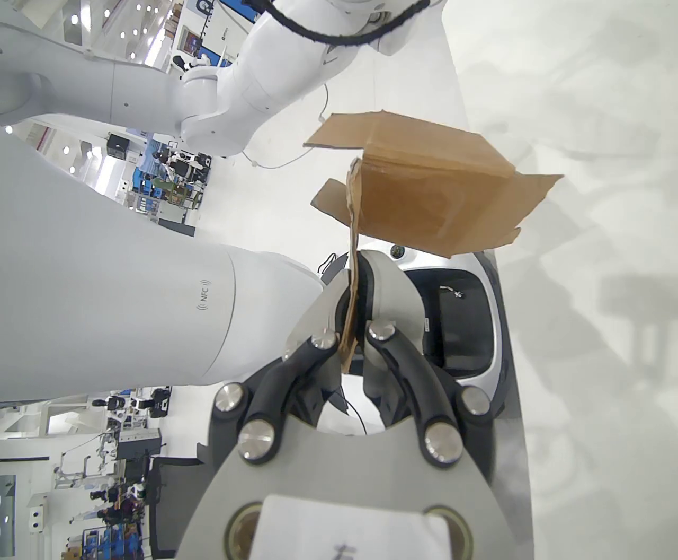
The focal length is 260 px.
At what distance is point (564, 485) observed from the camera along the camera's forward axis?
8.50 inches

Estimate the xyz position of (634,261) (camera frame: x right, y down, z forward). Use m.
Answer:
(0.243, -0.008, 0.210)

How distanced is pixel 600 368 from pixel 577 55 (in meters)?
0.329

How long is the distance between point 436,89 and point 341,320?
1.816m

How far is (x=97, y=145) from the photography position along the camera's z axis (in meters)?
3.981

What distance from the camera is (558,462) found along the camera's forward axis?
0.224 m

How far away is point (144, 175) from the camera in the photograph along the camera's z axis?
151.97 inches

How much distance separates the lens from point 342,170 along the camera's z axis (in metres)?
1.862

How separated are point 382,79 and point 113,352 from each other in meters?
2.194

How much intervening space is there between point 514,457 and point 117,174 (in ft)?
20.418

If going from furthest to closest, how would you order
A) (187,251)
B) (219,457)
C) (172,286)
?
(187,251) > (172,286) > (219,457)

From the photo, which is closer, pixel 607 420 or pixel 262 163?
pixel 607 420

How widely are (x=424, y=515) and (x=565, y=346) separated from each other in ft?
0.891

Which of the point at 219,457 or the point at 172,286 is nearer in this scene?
the point at 219,457

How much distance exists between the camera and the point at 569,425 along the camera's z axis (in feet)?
0.735

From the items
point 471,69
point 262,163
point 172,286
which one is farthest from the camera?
point 262,163

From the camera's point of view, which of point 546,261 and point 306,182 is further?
point 306,182

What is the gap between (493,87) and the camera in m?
0.333

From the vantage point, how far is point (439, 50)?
1.516 m

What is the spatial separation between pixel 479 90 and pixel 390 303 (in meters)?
0.396

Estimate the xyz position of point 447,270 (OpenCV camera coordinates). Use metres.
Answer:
(0.254, 0.000, 0.664)

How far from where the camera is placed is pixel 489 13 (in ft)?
1.157

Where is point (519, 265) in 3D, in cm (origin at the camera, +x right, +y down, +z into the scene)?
(18.4, -0.6, 27.7)
